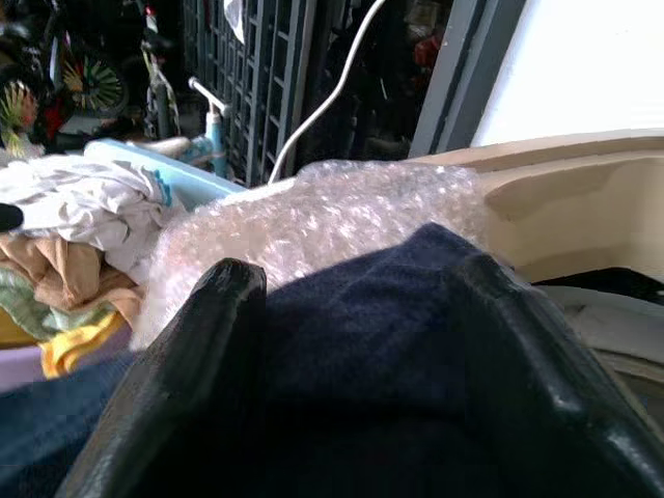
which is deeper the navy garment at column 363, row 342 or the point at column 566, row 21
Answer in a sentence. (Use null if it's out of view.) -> That's the point at column 566, row 21.
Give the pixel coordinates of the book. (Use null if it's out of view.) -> null
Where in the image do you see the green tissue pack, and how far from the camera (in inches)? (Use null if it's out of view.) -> null
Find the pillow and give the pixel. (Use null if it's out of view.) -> null
